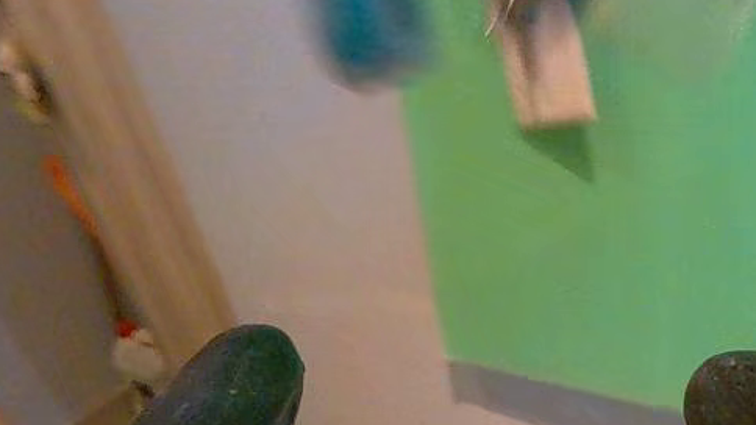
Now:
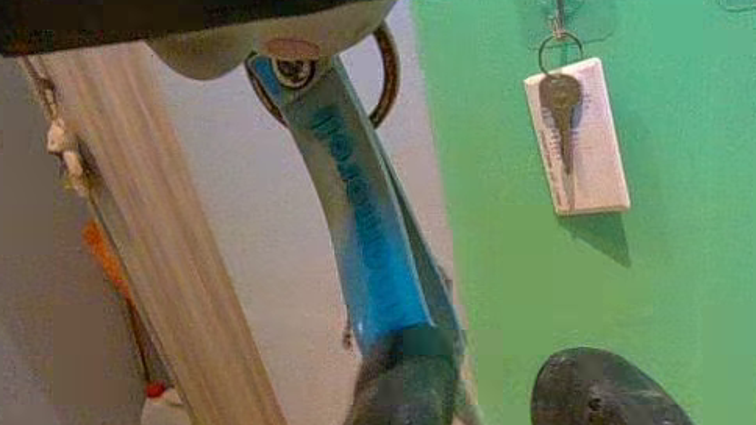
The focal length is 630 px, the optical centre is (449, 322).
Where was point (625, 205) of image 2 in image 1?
[591, 117]
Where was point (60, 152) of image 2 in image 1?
[8, 72]
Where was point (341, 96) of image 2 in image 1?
moved
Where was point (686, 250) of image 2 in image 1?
[652, 164]
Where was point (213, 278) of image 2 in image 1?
[178, 212]
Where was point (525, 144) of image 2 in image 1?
[485, 49]
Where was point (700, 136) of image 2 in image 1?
[669, 36]
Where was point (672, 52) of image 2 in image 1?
out of view
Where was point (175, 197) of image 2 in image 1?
[135, 125]
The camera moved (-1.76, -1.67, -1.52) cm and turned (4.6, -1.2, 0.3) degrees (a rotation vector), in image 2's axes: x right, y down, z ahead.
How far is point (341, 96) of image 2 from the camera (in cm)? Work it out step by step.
Same point in image 1: it moved, so can't triangulate
Estimated depth ~ 14.4 cm
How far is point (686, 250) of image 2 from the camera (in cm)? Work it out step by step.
Same point in image 1: (652, 164)
Lens distortion: small
Without the rotation = (652, 164) rotated by (-4.6, 1.2, -0.3) degrees = (662, 215)
Shift in y = 215 - 250 = -35 px
Pixels from centre = 215 - 322 = -107 px
Depth = (focal length * move down - pixels from centre * move ahead) / shift = (630 * (-1.67) - (-107) * (-1.52)) / (-35) = (-1052.1 - 162.64) / (-35) = -1214.74 / (-35) = 34.7 cm
